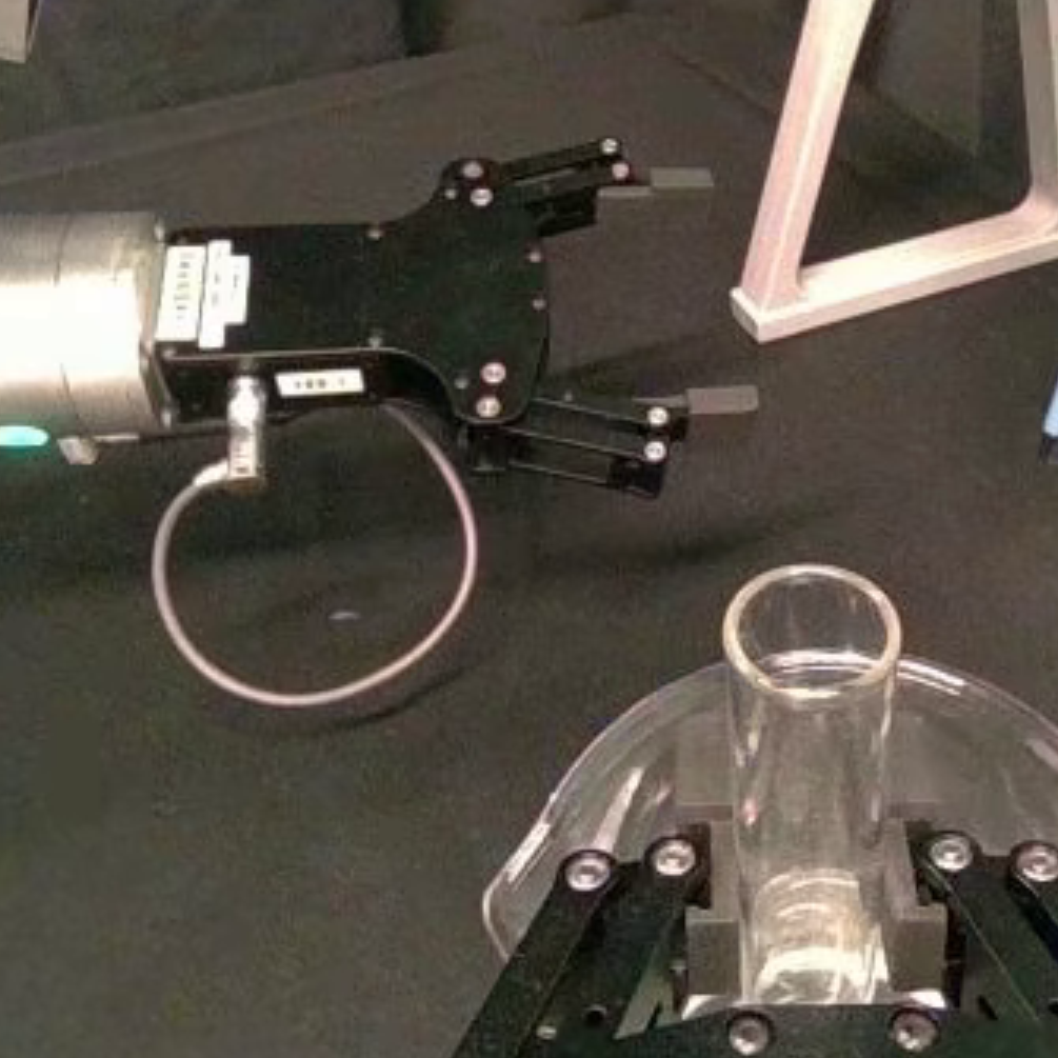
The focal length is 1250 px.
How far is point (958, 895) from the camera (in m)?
0.135
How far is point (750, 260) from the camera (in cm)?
49.8
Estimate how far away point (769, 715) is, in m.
0.136
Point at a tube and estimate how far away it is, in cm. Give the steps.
Pixel: (810, 633)
Edge pixels: (737, 784), (882, 784)
Size in the image = 882 - 737 = 145 px
Real size ≈ 1.6 cm
Depth = focal length * real size / size in the image = 1250 * 1.6 / 145 = 13.8 cm
